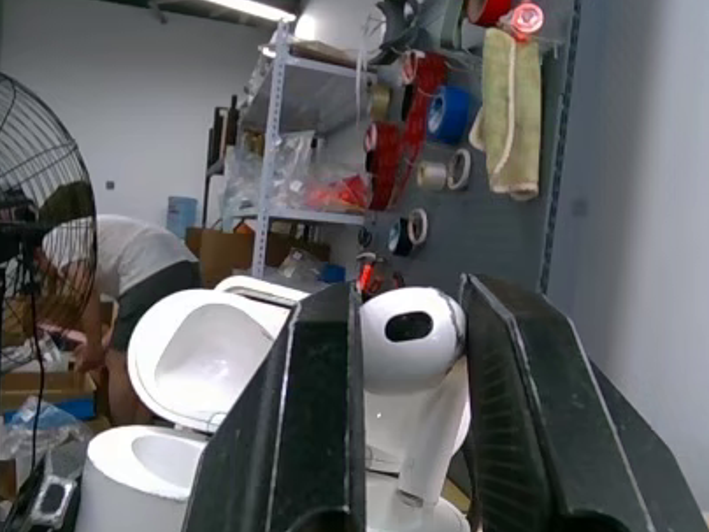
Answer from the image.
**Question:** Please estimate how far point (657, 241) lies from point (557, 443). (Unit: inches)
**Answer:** Roughly 41 inches

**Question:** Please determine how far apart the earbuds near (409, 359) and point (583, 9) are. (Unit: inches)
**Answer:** Roughly 41 inches

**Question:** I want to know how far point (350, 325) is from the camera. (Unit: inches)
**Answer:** Roughly 3 inches

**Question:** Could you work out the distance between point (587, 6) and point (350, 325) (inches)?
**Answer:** Roughly 42 inches

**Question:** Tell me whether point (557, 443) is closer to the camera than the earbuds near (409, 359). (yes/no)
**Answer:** Yes

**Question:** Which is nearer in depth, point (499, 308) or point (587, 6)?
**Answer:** Point (499, 308)

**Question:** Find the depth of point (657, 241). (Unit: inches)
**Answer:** Roughly 40 inches

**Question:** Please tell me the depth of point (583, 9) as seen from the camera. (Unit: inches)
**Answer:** Roughly 40 inches

